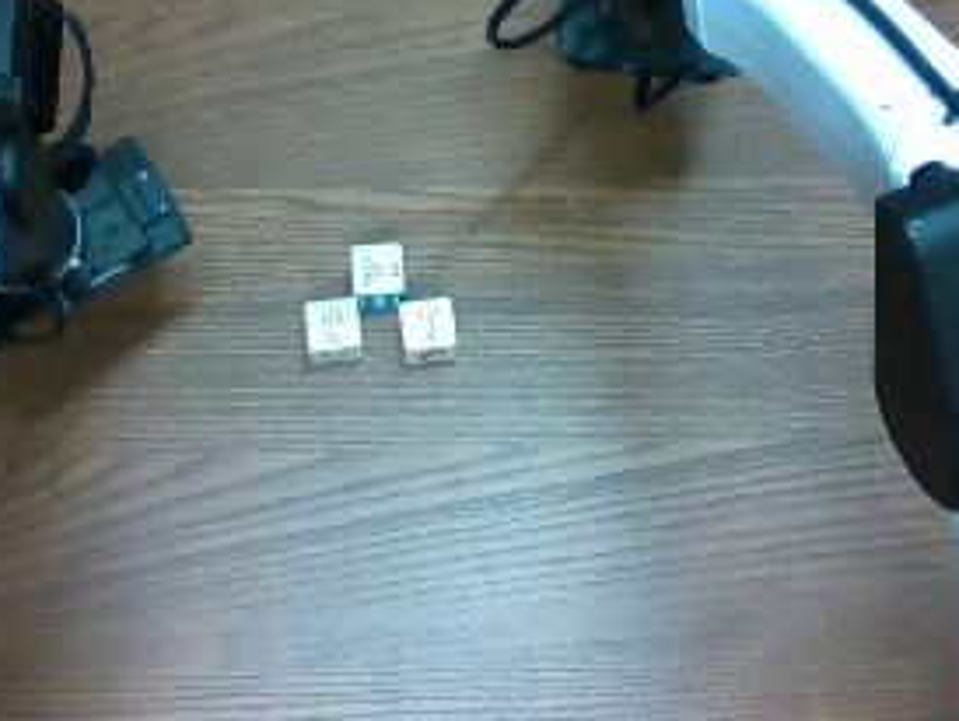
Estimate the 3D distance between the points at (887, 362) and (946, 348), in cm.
5.3
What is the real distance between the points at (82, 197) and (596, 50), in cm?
28.5
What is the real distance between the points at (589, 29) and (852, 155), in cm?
29.1
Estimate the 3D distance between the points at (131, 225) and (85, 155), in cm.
4.4
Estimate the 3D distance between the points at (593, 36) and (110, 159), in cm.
26.7
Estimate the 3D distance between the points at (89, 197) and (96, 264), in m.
0.035
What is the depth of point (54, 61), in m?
0.740
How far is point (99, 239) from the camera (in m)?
0.808
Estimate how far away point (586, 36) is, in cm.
86.8
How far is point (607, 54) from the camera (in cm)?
86.7
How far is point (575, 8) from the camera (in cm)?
87.0
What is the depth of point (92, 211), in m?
0.812
